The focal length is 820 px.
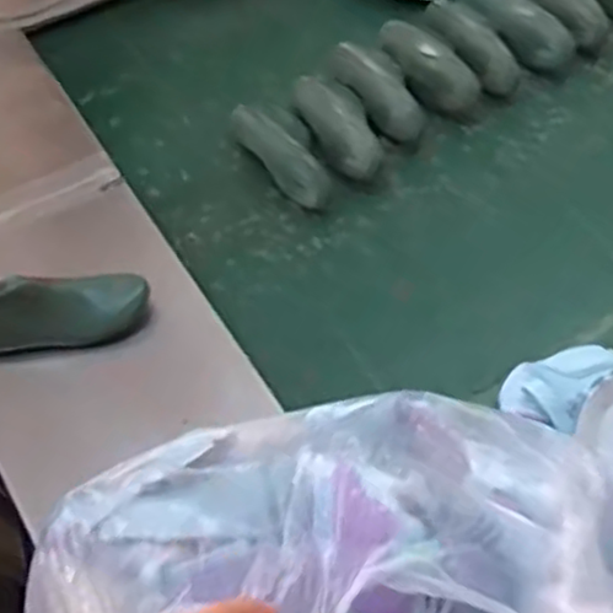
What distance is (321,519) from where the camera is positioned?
508 mm

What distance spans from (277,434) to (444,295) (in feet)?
1.119

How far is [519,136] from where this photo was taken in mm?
994

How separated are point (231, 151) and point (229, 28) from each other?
209mm

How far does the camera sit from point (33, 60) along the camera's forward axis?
108.0cm

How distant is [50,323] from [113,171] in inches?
9.10

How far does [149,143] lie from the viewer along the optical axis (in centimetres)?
101.8

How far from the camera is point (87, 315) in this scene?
2.679 ft

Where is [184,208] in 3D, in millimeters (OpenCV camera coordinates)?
(-134, -110, 950)

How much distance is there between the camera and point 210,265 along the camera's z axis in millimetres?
898

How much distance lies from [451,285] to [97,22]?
597mm

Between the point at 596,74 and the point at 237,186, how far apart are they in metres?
0.485

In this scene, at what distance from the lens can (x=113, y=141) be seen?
39.60 inches

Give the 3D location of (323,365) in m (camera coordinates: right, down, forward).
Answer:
(0.020, 0.061, 0.838)

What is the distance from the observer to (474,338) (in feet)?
2.824

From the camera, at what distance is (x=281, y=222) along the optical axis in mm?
932

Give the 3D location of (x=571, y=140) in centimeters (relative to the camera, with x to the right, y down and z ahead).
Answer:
(32.8, -20.3, 99.0)

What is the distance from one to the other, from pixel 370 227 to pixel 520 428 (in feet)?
1.356
